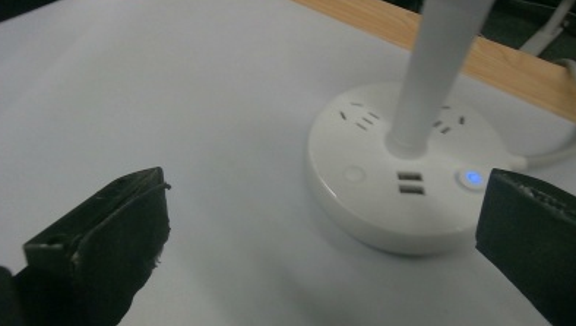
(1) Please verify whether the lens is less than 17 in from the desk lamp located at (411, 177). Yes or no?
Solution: Yes.
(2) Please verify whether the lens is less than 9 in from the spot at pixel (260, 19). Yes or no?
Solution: No.
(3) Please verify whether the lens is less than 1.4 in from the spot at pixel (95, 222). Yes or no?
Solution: No.
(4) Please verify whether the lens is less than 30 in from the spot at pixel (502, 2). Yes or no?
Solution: No.
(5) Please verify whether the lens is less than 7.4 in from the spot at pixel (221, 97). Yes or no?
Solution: No.
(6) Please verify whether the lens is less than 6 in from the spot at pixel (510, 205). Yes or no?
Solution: Yes.
